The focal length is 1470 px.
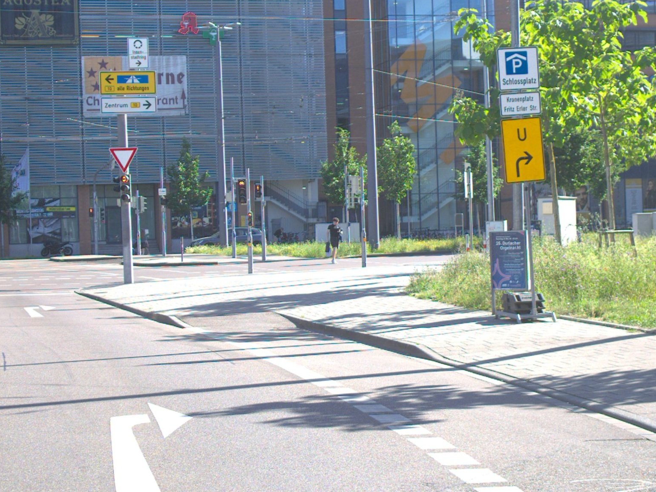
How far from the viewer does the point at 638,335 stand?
18045 millimetres

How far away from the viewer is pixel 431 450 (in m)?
10.1

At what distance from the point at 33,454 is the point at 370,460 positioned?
234 centimetres

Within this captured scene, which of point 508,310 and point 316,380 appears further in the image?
point 508,310

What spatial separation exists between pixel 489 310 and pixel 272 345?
15.2ft

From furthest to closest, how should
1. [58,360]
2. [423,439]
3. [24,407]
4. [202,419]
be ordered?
[58,360] → [24,407] → [202,419] → [423,439]

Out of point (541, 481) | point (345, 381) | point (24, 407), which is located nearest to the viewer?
point (541, 481)

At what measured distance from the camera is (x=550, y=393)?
13.4 meters

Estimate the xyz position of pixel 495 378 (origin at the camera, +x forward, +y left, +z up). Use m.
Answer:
(15.08, -1.72, -1.35)

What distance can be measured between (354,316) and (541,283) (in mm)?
3700

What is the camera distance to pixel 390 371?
52.2 feet

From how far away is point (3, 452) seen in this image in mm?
10204

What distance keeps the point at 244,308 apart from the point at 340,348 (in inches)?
332

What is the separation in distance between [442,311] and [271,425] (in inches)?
493

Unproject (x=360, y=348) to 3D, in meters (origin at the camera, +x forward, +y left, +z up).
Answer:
(18.98, -0.42, -1.32)

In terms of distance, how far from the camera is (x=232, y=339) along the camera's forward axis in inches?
828

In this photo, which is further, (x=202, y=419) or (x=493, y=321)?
(x=493, y=321)

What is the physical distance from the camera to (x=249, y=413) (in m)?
12.2

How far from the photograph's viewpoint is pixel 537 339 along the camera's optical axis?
18.3 m

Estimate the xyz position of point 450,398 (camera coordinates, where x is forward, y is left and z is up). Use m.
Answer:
(13.24, -1.10, -1.36)

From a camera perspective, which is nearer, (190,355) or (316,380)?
(316,380)

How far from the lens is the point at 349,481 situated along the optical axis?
8.86 meters

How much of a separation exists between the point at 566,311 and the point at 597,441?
11.1 m
